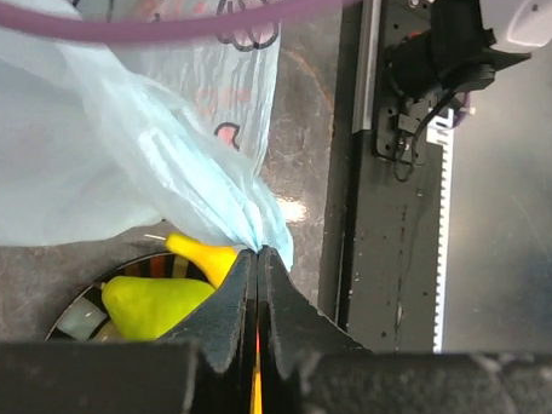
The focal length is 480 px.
[request] depth from camera for the pear
Use centimeters. Number only.
[reply] 32.3
[request] Need the closer of point column 542, row 101 and point column 339, row 245 to the camera.
[reply] point column 339, row 245
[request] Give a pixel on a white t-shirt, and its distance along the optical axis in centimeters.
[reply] white t-shirt not visible
